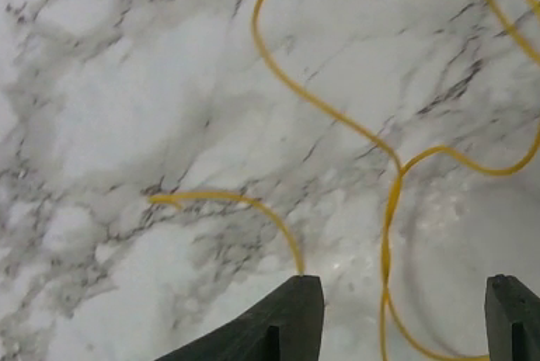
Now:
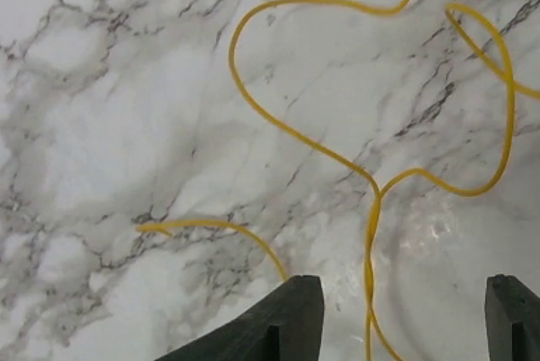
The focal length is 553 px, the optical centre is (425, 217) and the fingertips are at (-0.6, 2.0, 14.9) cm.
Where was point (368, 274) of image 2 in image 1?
[384, 254]
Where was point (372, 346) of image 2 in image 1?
[386, 326]
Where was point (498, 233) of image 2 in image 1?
[521, 217]
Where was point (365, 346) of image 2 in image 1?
[378, 326]
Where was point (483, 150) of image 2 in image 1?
[509, 130]
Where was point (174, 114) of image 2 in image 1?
[189, 83]
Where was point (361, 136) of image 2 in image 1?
[382, 113]
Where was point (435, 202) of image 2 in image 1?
[456, 183]
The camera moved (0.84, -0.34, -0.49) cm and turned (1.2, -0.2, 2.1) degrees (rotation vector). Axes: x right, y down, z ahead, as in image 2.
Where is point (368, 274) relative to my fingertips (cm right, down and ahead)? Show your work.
Same point in image 1: (384, 254)
Lens distortion: small
With the camera's turn undone = (384, 254) rotated by (-1.2, 0.2, -2.1) degrees = (387, 267)
Shift in x = 387 − 368 = 19 px
Pixels from centre = 387 − 425 = -38 px
Depth = (focal length × move right − pixels from centre × move ahead) ÷ shift = (553 × 0.84 − (-38) × (-0.49)) ÷ 19 = (464.52 − 18.62) ÷ 19 = 445.9 ÷ 19 = 23.5 cm
Right of the camera = (x − centre x) × depth ÷ focal length = (368 − 425) × 23.5 ÷ 553 = -2.4 cm
Down from the camera = (y − centre y) × depth ÷ focal length = (274 − 217) × 23.5 ÷ 553 = 2.4 cm
From the fingertips = (right, down, depth) − fingertips = (-2.4, 2.4, 23.5) − (-0.6, 2.0, 14.9) = (-1.8, 0.4, 8.6) cm
Is that point where the fingertips would close? no
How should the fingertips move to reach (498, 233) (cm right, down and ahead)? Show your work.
Same point in image 1: (521, 217)
Lens distortion: small
With the camera's turn undone = (521, 217) rotated by (-1.2, 0.2, -2.1) degrees = (523, 225)
Shift in x = 523 − 498 = 25 px
Pixels from centre = 523 − 425 = 98 px
Depth = (focal length × move right − pixels from centre × move ahead) ÷ shift = (553 × 0.84 − 98 × (-0.49)) ÷ 25 = (464.52 − (-48.02)) ÷ 25 = 512.54 ÷ 25 = 20.5 cm
Right of the camera = (x − centre x) × depth ÷ focal length = (498 − 425) × 20.5 ÷ 553 = 2.7 cm
Down from the camera = (y − centre y) × depth ÷ focal length = (233 − 217) × 20.5 ÷ 553 = 0.6 cm
From the fingertips = (right, down, depth) − fingertips = (2.7, 0.6, 20.5) − (-0.6, 2.0, 14.9) = (3.3, -1.4, 5.6) cm
Is that point where the fingertips would close? no
